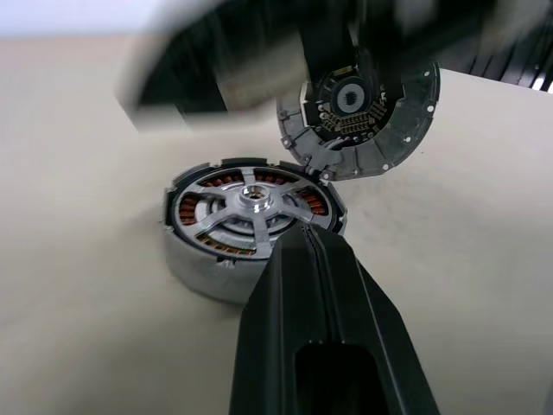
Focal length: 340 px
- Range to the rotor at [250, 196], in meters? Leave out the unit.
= 0.168
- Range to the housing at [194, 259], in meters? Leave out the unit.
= 0.144
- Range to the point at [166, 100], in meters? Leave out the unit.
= 0.110
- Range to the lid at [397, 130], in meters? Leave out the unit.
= 0.164
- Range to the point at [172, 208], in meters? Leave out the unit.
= 0.158
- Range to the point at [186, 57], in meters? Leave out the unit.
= 0.102
